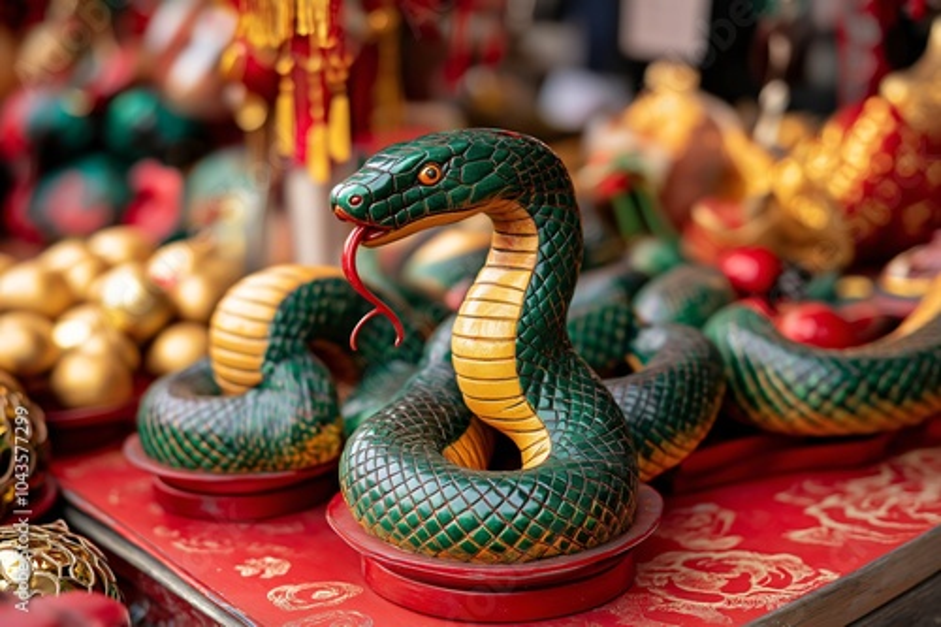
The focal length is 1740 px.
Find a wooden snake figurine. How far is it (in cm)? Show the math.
Location: (509, 371)
Edge pixels: (452, 134), (550, 556)
Apparent size = √((550 - 452)² + (556 - 134)²) = 433 px
Physical size ≈ 20.2 cm
Depth = focal length × physical size / apparent size = 1740 × 20.2 / 433 = 81.2 cm
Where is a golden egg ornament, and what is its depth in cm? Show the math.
Location: (91, 381)
Edge pixels: (49, 377), (132, 383)
Apparent size = √((132 - 49)² + (383 - 377)²) = 83 px
Physical size ≈ 4.8 cm
Depth = focal length × physical size / apparent size = 1740 × 4.8 / 83 = 100.6 cm
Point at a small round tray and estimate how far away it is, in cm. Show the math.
Location: (497, 580)
Edge pixels: (366, 577), (633, 573)
Apparent size = √((633 - 366)² + (577 - 573)²) = 267 px
Physical size ≈ 12.2 cm
Depth = focal length × physical size / apparent size = 1740 × 12.2 / 267 = 79.5 cm
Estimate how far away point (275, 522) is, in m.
0.915
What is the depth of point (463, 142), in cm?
78.6
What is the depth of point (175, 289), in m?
1.092
